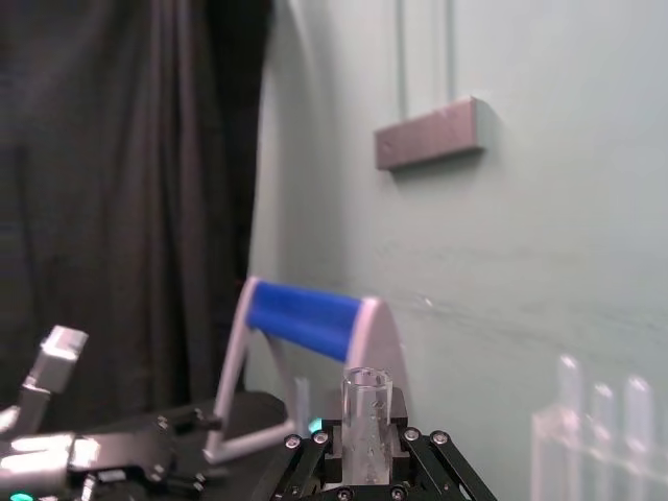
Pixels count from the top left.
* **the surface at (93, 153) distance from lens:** 113 cm
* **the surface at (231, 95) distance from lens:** 121 cm
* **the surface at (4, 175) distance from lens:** 105 cm
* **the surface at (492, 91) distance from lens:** 72 cm
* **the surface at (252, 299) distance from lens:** 64 cm
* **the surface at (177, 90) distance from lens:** 104 cm
